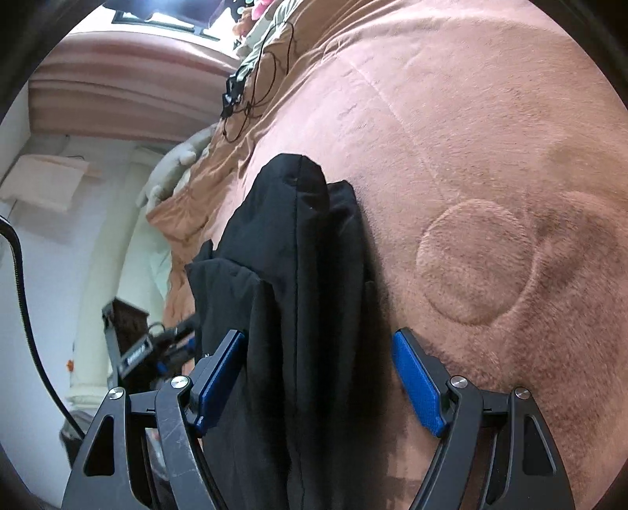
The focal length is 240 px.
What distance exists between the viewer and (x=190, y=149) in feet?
3.33

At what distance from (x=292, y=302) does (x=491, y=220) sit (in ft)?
0.31

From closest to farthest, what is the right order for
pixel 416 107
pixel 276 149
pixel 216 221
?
pixel 416 107, pixel 276 149, pixel 216 221

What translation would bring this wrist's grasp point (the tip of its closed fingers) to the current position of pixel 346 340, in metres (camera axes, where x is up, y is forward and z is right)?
(0.004, -0.023, 0.012)

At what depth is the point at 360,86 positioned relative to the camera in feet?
0.61

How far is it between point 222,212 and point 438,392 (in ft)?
2.15

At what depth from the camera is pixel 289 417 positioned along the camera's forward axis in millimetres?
99

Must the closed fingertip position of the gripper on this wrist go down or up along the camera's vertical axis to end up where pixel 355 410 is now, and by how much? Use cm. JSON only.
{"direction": "down", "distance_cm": 3.5}

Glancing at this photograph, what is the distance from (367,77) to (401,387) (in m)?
0.26

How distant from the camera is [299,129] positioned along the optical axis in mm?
286

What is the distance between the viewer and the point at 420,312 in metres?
0.10

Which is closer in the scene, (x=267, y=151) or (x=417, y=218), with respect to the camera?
(x=417, y=218)

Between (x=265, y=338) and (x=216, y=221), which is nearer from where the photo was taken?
(x=265, y=338)

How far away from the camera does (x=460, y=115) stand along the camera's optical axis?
95 mm

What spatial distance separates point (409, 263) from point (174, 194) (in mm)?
1197

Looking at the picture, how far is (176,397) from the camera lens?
61mm

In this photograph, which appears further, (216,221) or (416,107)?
(216,221)

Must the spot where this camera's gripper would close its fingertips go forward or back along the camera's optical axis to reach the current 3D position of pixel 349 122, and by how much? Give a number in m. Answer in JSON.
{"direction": "forward", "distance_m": 0.057}

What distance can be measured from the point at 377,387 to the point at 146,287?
4.744 ft

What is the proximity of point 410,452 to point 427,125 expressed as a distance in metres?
0.17

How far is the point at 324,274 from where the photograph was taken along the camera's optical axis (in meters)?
0.12

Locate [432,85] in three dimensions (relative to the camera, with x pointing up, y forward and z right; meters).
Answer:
(0.123, 0.112, 0.077)

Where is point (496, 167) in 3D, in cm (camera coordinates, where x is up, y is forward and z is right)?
(4.6, 7.9, 8.0)

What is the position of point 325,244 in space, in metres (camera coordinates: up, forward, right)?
(0.013, 0.121, 0.005)

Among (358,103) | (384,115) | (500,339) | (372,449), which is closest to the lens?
(500,339)

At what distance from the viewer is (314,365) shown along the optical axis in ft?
0.33

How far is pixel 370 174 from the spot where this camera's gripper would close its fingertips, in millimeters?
108
